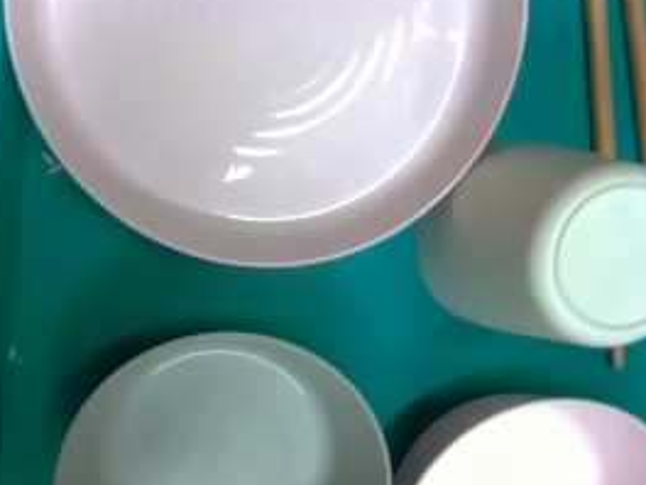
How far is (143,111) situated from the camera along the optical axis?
0.30 meters

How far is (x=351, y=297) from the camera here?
32.4 centimetres

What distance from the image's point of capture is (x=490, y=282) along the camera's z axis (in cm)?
27.5

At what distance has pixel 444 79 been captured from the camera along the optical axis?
0.32 meters

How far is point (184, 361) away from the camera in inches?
11.99

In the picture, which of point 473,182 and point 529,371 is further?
point 529,371

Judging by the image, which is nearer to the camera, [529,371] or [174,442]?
[174,442]

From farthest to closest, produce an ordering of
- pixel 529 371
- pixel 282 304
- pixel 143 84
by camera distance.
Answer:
pixel 529 371, pixel 282 304, pixel 143 84

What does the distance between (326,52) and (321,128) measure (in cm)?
2.8

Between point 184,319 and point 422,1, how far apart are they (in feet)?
0.50

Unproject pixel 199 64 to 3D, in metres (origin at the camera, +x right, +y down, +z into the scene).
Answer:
(-0.047, -0.066, 0.301)

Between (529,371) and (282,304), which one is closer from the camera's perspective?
(282,304)

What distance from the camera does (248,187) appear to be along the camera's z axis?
30.9 cm

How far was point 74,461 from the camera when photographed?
0.905 feet

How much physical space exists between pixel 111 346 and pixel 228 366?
1.86 inches

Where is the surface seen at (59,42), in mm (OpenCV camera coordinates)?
(-95, -72, 285)

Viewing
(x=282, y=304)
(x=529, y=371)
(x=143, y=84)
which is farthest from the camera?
(x=529, y=371)

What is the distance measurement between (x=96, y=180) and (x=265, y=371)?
3.91 inches

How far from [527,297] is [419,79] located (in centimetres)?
10.6

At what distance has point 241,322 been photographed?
1.037 ft

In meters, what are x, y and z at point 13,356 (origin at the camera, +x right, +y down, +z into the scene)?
(-0.122, 0.044, 0.299)

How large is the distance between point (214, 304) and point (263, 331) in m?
0.02

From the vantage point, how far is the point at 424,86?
319mm
